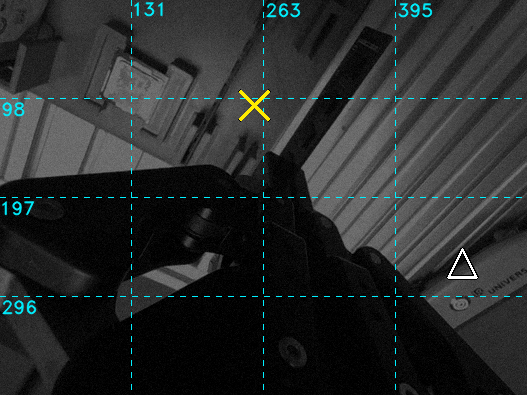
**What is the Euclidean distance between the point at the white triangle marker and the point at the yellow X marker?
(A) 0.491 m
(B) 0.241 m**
B

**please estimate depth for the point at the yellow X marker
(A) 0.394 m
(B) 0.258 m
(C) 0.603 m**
B

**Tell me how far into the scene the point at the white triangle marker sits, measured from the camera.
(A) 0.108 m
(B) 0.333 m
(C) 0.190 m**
B

